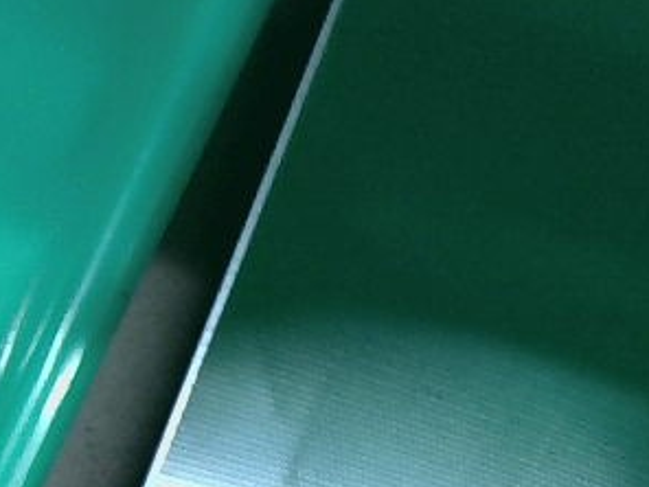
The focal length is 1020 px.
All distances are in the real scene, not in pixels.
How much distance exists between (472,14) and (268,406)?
65 mm

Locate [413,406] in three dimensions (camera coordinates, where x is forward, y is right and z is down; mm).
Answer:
(156, 14, 25)

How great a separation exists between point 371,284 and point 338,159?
0.019 metres

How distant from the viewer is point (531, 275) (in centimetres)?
15.4

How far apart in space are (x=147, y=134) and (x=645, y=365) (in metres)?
0.096

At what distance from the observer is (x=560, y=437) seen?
157 millimetres

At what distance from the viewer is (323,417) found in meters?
0.156

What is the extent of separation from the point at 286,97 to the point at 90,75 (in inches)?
1.52

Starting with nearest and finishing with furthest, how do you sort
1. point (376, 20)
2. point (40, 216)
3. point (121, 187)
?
1. point (376, 20)
2. point (121, 187)
3. point (40, 216)

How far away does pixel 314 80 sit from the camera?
0.149m

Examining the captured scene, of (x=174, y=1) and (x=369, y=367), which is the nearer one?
(x=369, y=367)

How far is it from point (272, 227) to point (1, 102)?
0.086 metres

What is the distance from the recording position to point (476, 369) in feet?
0.511

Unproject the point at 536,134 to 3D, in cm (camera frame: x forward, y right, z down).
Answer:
(15.1, 3.1, -1.6)

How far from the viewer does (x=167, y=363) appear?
0.733 ft

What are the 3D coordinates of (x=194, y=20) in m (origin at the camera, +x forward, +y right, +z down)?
(0.186, -0.023, -0.039)

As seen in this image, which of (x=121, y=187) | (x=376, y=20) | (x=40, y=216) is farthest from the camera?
(x=40, y=216)

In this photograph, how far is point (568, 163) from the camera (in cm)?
15.1

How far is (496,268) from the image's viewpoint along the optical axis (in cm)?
15.3

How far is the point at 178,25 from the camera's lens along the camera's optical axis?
0.631 feet

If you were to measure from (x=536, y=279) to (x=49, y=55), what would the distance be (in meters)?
0.111

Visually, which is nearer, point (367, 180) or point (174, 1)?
point (367, 180)
